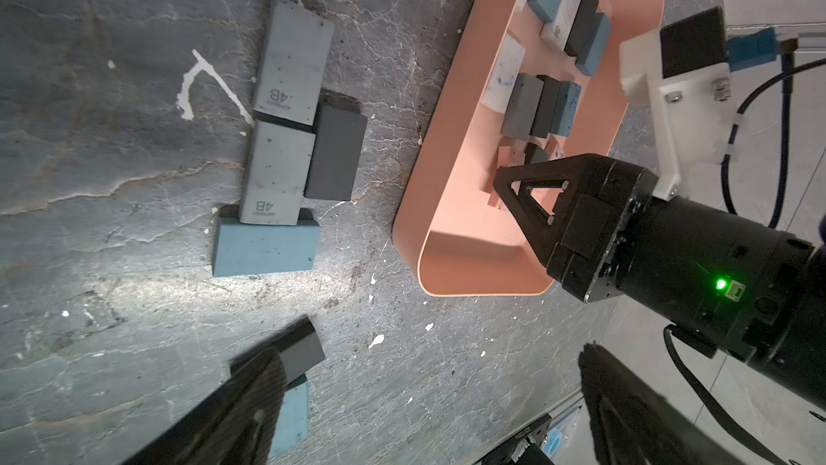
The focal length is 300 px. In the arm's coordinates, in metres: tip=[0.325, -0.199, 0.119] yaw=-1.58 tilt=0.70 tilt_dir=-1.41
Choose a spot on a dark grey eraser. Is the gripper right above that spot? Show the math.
Dark grey eraser: pixel (339, 127)
Spot straight below the gripper: (320, 245)
Offset right in the image ≈ 0.016 m
Offset up in the image ≈ 0.057 m
Image right, in the arm's axes = (cos(yaw), sin(yaw)) = (cos(-1.58), sin(-1.58)) = (-0.009, -1.000)
Image up, in the arm's axes = (-sin(yaw), cos(yaw)) = (1.000, -0.009)
Move = offset right · image right + offset up · image up = 0.016 · (-0.009, -1.000) + 0.057 · (1.000, -0.009) = (0.057, -0.017) m
Target = tip + move = (0.325, -0.199) + (0.057, -0.017) = (0.382, -0.216) m
Distance to move = √(0.057² + (-0.017)²) = 0.059 m
Lined up (within 0.02 m)? 0.059 ≥ 0.02, so no
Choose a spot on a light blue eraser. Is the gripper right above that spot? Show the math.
Light blue eraser: pixel (589, 55)
Spot straight below the gripper: (320, 245)
Offset right in the image ≈ 0.246 m
Offset up in the image ≈ 0.094 m
Image right, in the arm's axes = (cos(yaw), sin(yaw)) = (cos(-1.58), sin(-1.58)) = (-0.009, -1.000)
Image up, in the arm's axes = (-sin(yaw), cos(yaw)) = (1.000, -0.009)
Move = offset right · image right + offset up · image up = 0.246 · (-0.009, -1.000) + 0.094 · (1.000, -0.009) = (0.092, -0.247) m
Target = tip + move = (0.325, -0.199) + (0.092, -0.247) = (0.417, -0.446) m
Distance to move = √(0.092² + (-0.247)²) = 0.264 m
Lined up (within 0.02 m)? 0.264 ≥ 0.02, so no
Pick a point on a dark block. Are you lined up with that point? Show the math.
Dark block: pixel (584, 21)
Spot straight below the gripper: (320, 245)
Offset right in the image ≈ 0.226 m
Offset up in the image ≈ 0.117 m
Image right, in the arm's axes = (cos(yaw), sin(yaw)) = (cos(-1.58), sin(-1.58)) = (-0.009, -1.000)
Image up, in the arm's axes = (-sin(yaw), cos(yaw)) = (1.000, -0.009)
Move = offset right · image right + offset up · image up = 0.226 · (-0.009, -1.000) + 0.117 · (1.000, -0.009) = (0.115, -0.227) m
Target = tip + move = (0.325, -0.199) + (0.115, -0.227) = (0.440, -0.426) m
Distance to move = √(0.115² + (-0.227)²) = 0.254 m
Lined up (within 0.02 m)? 0.254 ≥ 0.02, so no
